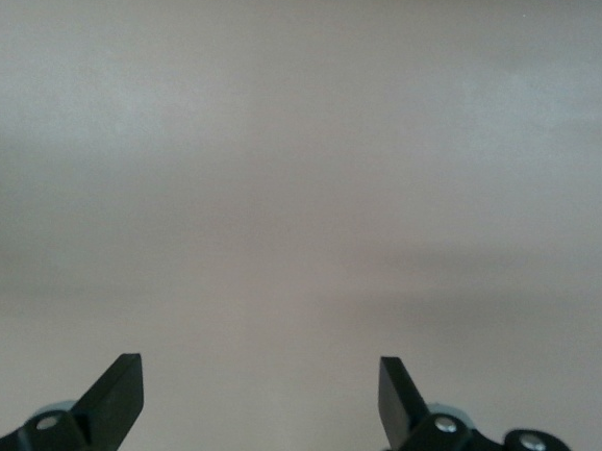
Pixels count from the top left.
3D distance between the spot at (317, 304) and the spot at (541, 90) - 43.3 centimeters
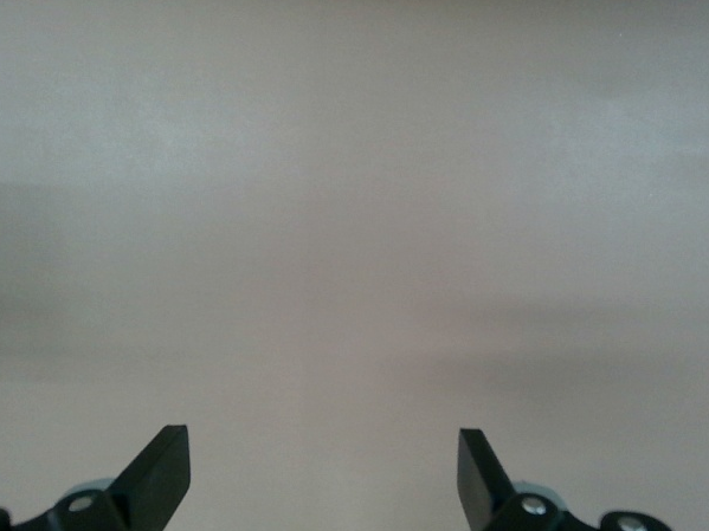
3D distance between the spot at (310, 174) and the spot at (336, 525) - 47.5 centimeters
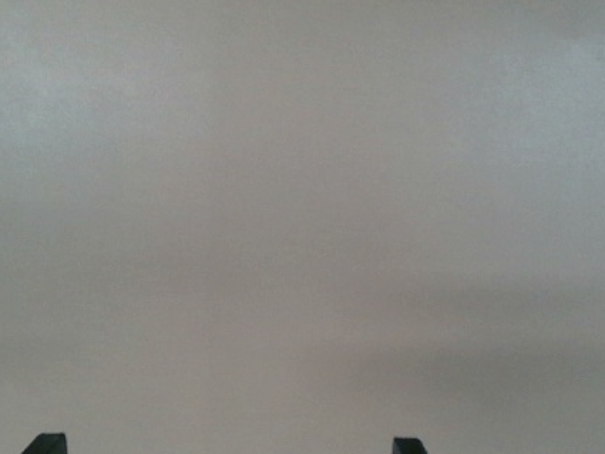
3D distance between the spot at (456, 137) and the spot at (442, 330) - 20.3 centimeters
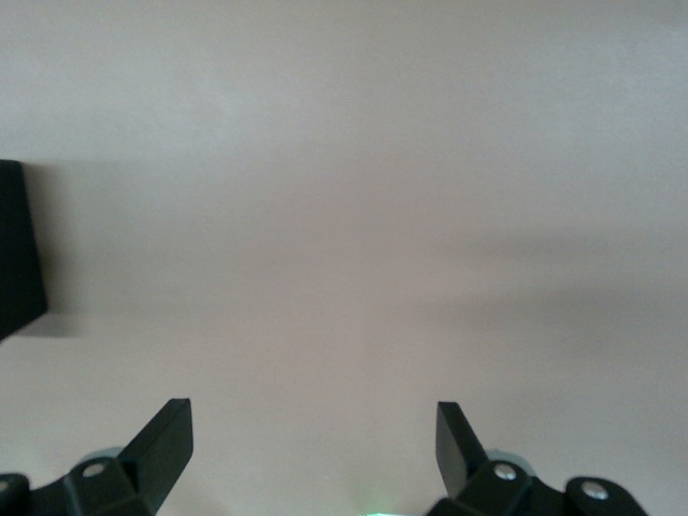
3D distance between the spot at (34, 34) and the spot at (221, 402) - 55.0 centimeters
